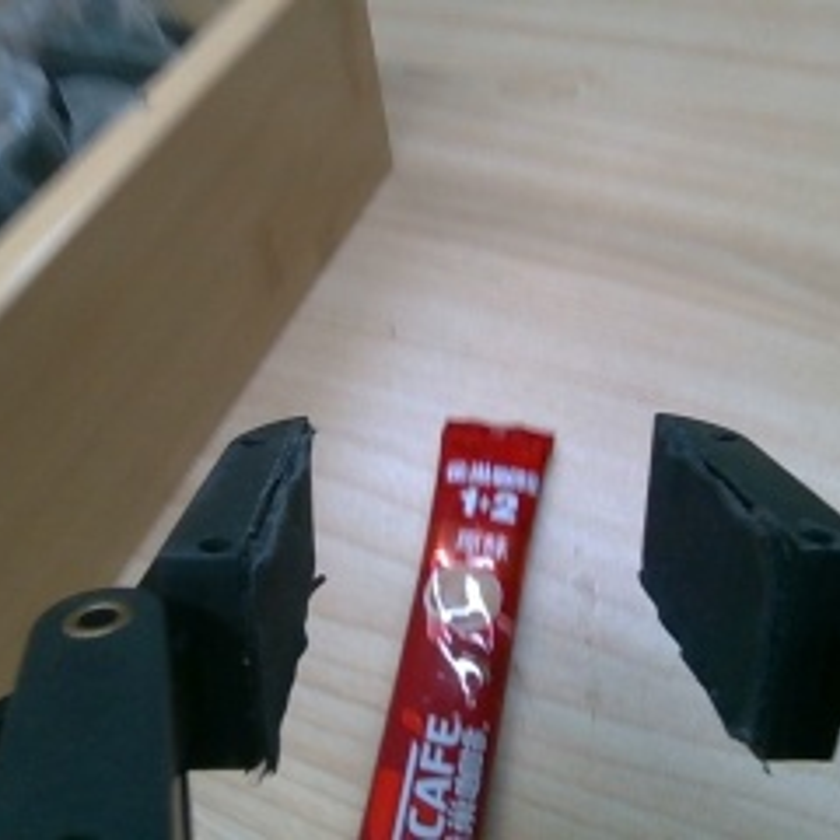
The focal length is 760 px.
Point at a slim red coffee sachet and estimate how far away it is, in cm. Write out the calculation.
Location: (463, 649)
Edge pixels: (406, 625), (509, 646)
Size in the image = √((509 - 406)² + (646 - 625)²) = 105 px
True size ≈ 2.1 cm
Distance from the camera = focal length × true size / size in the image = 760 × 2.1 / 105 = 15.2 cm
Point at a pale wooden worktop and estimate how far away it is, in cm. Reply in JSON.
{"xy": [817, 208], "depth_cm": 22.2}
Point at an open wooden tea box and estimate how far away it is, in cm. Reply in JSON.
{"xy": [82, 334], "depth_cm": 14.8}
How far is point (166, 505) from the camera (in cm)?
18.9
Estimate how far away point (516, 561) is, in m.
0.164
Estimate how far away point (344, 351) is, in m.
0.211
